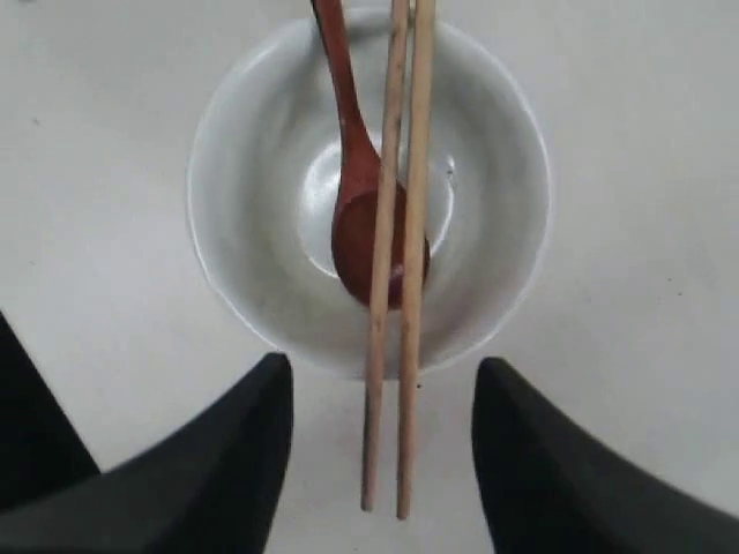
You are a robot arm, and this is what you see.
please estimate depth for pixel (x=28, y=166) Roughly 0.257 m.
I'd like to know the distance between pixel (x=379, y=465) and pixel (x=420, y=533). roughly 0.034 m
From where this photo was taken, how far away is pixel (x=393, y=524)? About 0.254 m from the camera.
Let me know the depth of pixel (x=97, y=507). About 0.061 m.
